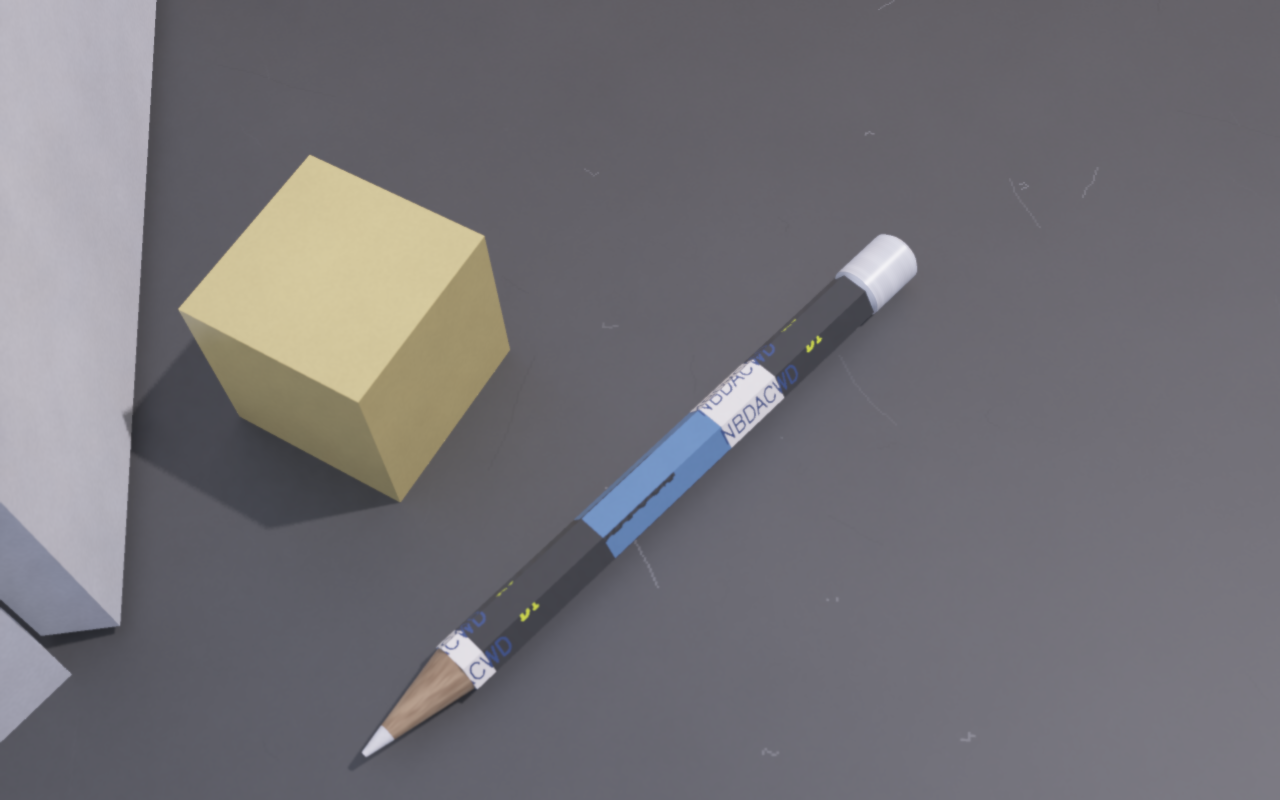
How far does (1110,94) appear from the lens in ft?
1.04

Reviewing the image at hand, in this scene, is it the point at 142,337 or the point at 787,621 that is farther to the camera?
the point at 142,337

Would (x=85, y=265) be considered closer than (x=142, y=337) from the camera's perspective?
Yes

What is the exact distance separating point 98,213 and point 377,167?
6.0cm

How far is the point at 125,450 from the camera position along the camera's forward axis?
278mm

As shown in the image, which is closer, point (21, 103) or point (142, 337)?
point (21, 103)

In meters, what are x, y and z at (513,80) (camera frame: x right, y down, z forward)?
(-0.028, -0.070, 0.326)

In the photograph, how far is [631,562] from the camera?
269 mm

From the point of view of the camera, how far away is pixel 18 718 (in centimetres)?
25.7

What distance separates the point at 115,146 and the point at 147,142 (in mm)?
23

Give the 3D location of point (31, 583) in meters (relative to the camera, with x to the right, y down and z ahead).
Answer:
(-0.100, 0.030, 0.244)

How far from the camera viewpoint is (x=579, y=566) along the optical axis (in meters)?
0.26

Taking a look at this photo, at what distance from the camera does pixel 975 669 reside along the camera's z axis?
256 mm

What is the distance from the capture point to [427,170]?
31.5cm

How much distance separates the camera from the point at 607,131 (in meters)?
0.32

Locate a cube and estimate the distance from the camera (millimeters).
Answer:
(352,325), 251 millimeters

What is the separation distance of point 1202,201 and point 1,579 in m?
0.24

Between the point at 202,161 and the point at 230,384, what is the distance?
0.07 meters
